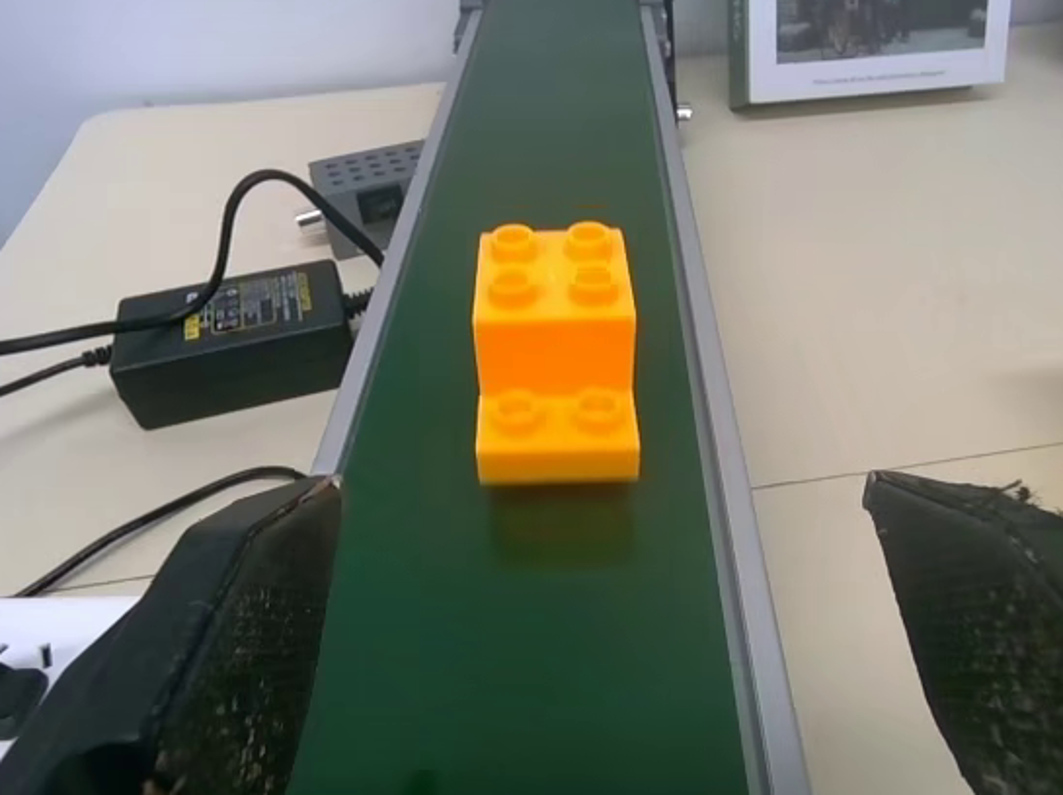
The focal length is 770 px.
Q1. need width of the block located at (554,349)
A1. Somewhere near 3.2 cm.

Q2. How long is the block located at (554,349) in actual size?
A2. Probably 5.4 cm.

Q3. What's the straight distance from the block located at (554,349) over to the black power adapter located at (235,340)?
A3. I get 18.8 cm.

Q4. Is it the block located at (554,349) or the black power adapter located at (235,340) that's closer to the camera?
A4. The block is nearer.

